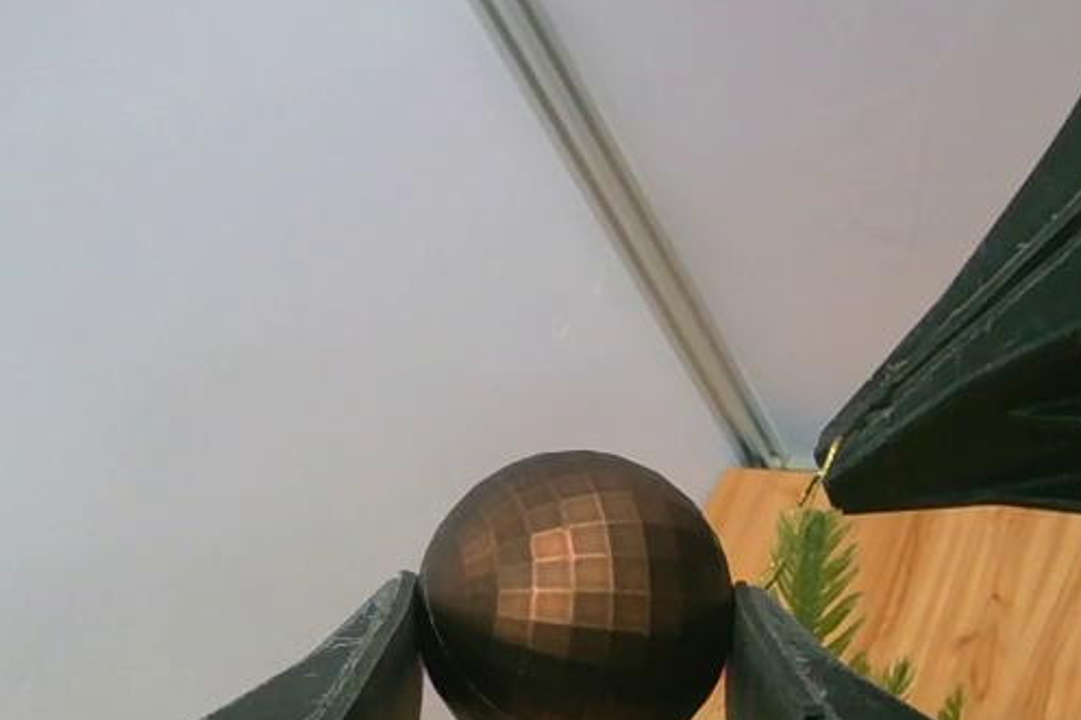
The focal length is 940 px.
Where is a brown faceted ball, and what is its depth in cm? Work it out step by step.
Position in the image: (579, 594)
Opposite edges: (431, 618), (731, 602)
Apparent size = sqrt((731 - 431)^2 + (618 - 602)^2) = 300 px
Real size: about 4.2 cm
Distance = focal length * real size / apparent size = 940 * 4.2 / 300 = 13.2 cm
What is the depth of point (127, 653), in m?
0.489
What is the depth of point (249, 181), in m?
0.522
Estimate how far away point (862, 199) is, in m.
0.634
